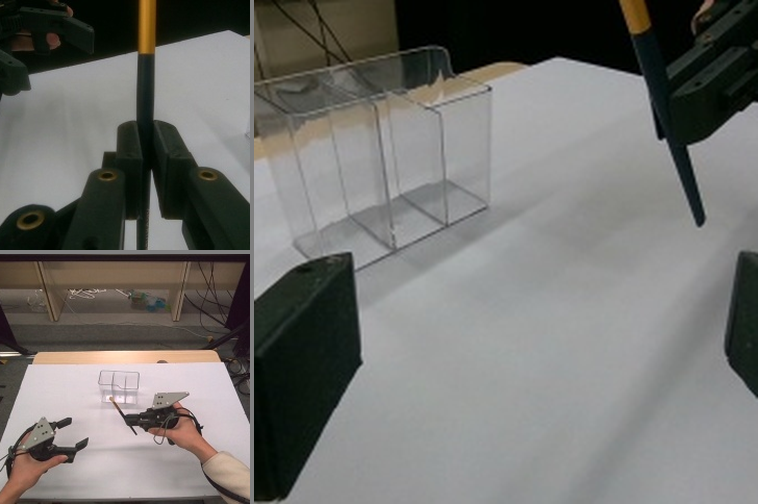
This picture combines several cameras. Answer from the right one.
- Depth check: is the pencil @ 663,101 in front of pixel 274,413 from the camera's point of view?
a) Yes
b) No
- b)
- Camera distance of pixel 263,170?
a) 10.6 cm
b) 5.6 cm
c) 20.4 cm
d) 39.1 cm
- d)
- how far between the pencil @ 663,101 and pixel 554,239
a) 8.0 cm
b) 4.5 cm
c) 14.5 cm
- c)
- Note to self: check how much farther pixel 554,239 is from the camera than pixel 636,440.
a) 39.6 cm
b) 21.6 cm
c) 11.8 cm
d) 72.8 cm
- c)
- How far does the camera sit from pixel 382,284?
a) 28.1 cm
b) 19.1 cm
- a)
